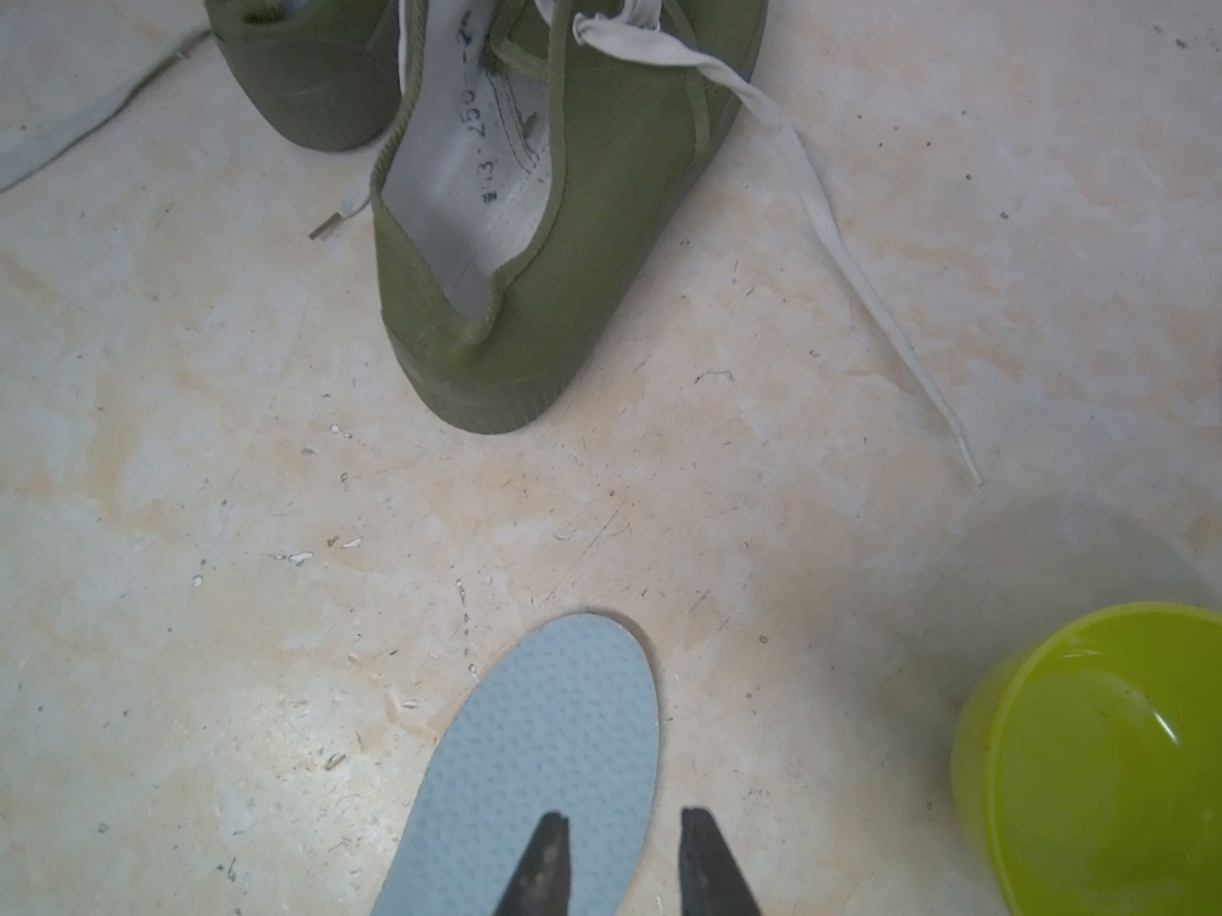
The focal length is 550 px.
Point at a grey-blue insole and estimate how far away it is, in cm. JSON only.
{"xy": [551, 735], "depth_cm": 20.5}
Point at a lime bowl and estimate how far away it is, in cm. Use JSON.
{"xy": [1173, 797], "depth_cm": 19.0}
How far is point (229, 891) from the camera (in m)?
0.202
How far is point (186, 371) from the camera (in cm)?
24.0
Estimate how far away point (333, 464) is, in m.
0.230
